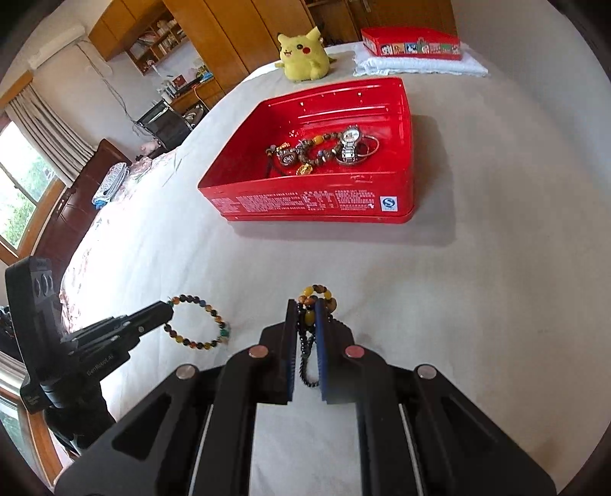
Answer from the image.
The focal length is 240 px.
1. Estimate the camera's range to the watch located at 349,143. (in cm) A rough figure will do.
28
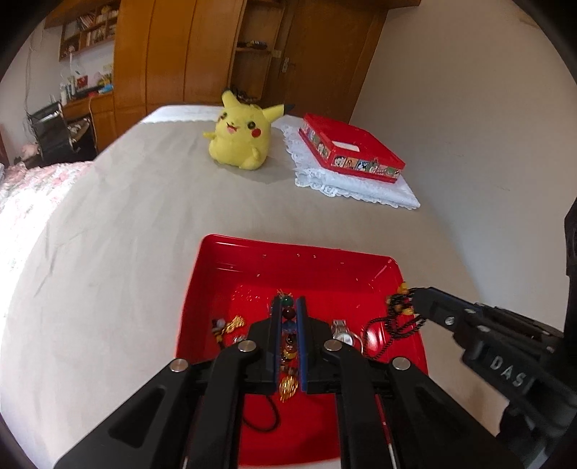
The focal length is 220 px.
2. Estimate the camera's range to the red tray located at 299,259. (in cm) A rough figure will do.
28
